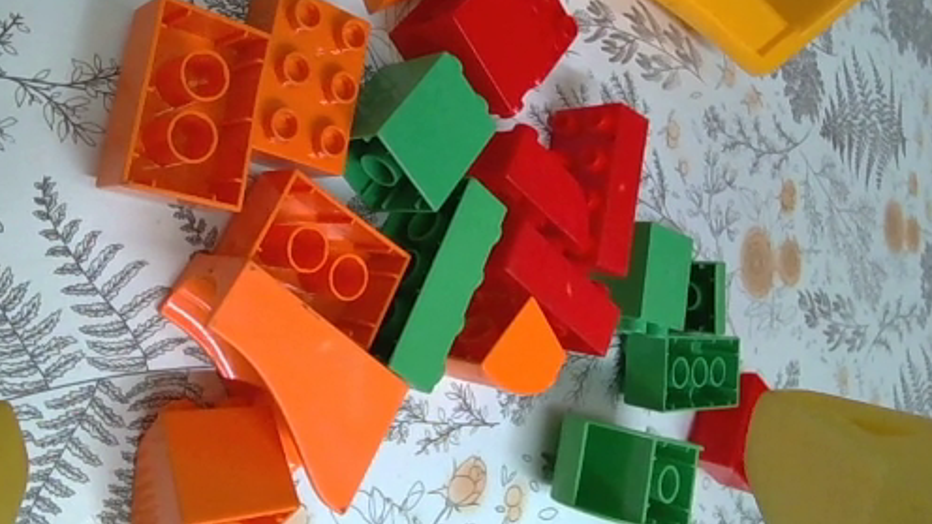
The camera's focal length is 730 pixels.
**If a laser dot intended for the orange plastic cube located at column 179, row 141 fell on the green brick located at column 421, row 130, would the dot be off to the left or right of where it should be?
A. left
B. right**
B.

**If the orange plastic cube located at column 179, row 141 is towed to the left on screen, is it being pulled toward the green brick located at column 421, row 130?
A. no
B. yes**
A.

